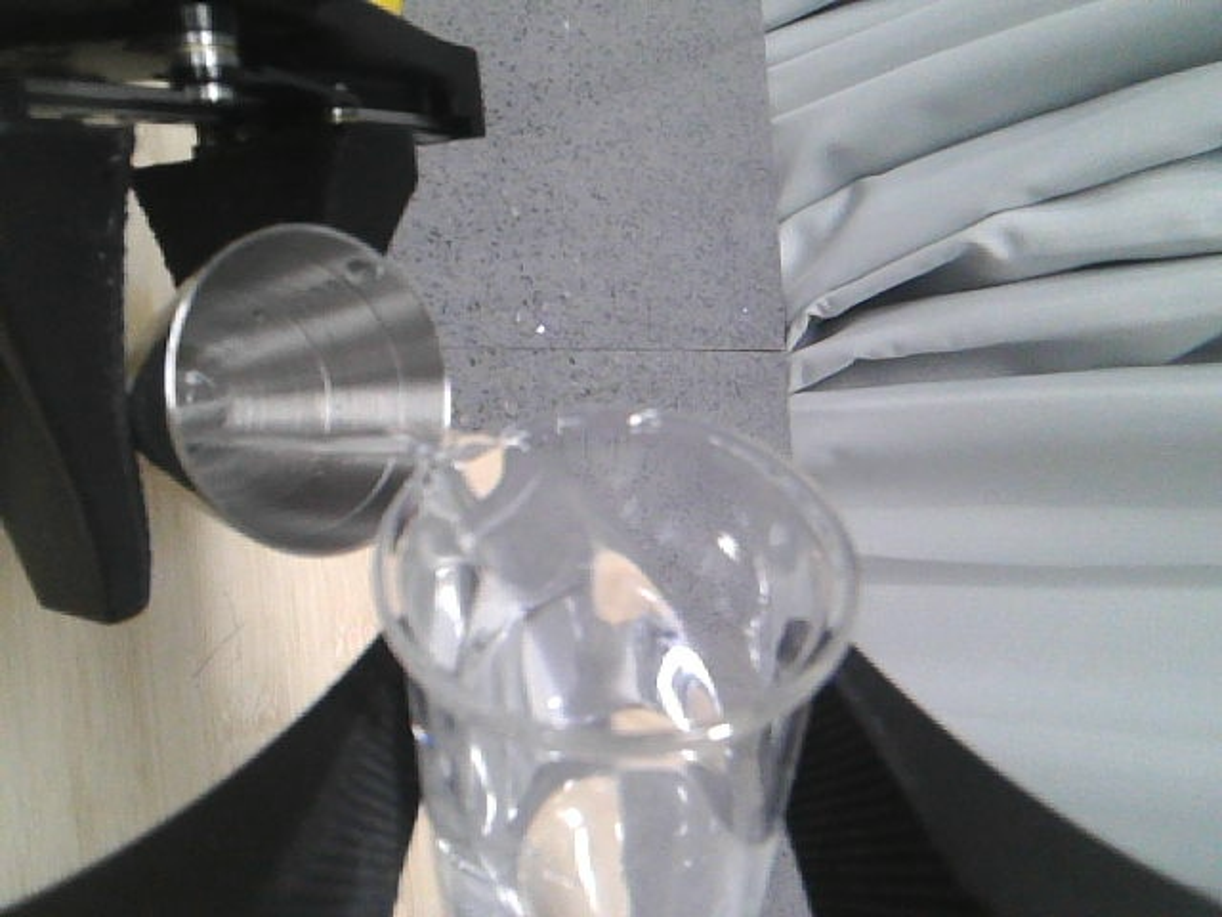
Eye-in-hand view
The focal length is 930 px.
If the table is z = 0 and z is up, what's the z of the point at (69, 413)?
14.1 cm.
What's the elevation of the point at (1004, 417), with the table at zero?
13.2 cm.
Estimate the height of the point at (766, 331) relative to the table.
0.0 cm.
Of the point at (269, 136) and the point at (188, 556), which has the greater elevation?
The point at (269, 136).
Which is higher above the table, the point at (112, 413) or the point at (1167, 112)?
The point at (1167, 112).
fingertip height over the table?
19.1 cm.
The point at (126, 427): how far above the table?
14.1 cm.
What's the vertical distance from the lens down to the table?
26.2 cm.
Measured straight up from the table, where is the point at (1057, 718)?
13.8 cm.
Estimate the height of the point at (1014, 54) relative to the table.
15.5 cm.
